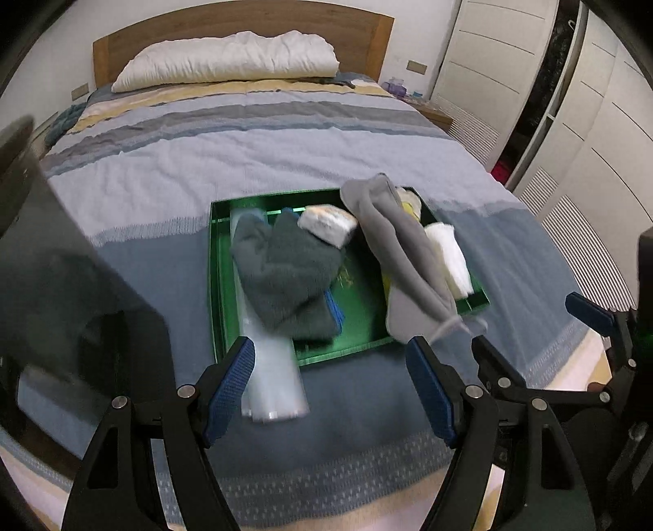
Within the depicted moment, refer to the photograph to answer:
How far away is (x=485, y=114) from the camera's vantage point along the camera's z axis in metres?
1.03

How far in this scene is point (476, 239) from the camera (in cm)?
35.7

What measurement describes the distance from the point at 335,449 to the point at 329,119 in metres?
0.66

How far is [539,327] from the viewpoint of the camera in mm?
268

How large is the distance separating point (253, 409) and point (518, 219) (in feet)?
1.89

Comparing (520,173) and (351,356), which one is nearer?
(351,356)

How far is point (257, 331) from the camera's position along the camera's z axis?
184mm

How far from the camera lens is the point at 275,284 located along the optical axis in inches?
7.01

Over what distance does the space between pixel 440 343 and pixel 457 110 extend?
1.63m

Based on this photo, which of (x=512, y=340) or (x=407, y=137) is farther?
(x=407, y=137)

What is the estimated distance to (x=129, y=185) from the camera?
0.31 meters

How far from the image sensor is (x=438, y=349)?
0.24m

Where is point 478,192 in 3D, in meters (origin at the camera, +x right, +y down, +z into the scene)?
(0.326, -0.182, 0.455)

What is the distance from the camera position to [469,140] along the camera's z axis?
121.8 cm

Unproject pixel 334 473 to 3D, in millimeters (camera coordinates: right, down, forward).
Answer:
(6, 159, 159)

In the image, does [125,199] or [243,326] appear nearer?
[243,326]

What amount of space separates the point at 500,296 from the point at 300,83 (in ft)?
3.25
